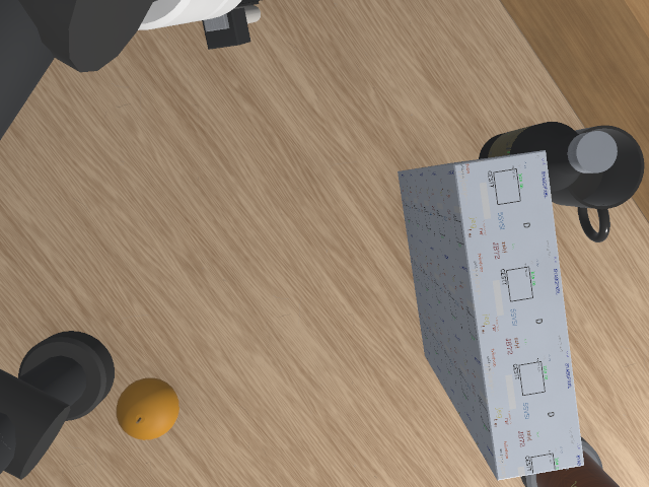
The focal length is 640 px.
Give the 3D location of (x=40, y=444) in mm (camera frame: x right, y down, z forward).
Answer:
(-233, 166, 541)

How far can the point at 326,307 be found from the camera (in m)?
0.698

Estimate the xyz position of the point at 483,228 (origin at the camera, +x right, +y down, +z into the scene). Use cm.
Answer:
(9.8, -0.9, 39.2)

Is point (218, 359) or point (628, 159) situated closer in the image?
point (628, 159)

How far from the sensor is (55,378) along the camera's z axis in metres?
0.613

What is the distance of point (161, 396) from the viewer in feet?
2.167

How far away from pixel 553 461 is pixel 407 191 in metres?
0.301

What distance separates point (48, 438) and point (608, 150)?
1.670 ft

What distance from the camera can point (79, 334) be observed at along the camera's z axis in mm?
688

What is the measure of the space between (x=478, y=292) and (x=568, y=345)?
0.222 feet

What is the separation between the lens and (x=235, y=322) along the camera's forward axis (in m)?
0.700

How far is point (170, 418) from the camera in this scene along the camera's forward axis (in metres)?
0.665

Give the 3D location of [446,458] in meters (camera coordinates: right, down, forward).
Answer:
(0.137, 0.240, 0.715)

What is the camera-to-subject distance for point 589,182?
2.237 feet

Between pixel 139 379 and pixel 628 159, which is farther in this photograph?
pixel 139 379

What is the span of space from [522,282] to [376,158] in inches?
12.47

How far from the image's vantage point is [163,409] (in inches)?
25.87

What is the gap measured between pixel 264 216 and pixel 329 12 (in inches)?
8.77

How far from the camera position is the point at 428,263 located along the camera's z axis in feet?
1.844

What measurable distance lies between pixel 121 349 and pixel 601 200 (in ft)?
1.731
